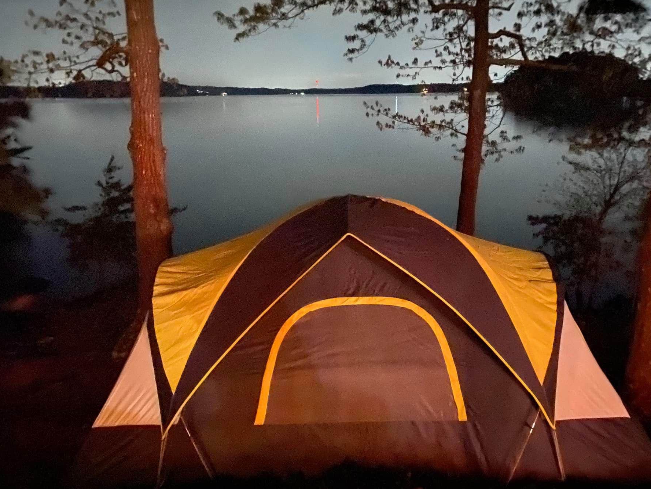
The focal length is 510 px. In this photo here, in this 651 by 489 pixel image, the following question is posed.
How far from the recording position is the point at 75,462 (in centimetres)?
368

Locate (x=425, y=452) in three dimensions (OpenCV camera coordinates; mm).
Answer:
(729, 1524, 3704)

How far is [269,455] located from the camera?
3.71 metres

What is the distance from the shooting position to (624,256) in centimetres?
1071

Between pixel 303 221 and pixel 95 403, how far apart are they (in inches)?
117

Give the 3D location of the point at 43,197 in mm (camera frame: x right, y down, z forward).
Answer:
(-8628, -1434, 15986)

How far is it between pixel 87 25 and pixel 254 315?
447 cm

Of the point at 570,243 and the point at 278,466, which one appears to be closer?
the point at 278,466

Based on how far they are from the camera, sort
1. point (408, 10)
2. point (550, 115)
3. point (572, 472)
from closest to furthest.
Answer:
point (572, 472), point (408, 10), point (550, 115)

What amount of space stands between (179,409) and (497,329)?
2.29 m

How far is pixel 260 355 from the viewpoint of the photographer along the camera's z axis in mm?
3752

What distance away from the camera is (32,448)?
14.1ft

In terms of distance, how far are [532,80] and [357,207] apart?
5.63 meters

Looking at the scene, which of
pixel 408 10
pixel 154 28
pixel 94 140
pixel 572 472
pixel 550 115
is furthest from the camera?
pixel 94 140

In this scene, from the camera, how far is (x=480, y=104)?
7.40m

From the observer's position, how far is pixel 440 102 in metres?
8.98

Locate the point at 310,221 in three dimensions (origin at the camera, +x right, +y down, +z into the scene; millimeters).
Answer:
(-109, -166, 3810)

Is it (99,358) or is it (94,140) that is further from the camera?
(94,140)

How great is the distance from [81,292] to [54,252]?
524 cm

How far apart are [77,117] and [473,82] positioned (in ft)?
251

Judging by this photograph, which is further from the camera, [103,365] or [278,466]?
[103,365]

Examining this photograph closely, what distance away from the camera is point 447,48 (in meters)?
7.99

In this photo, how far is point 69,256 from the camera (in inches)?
521
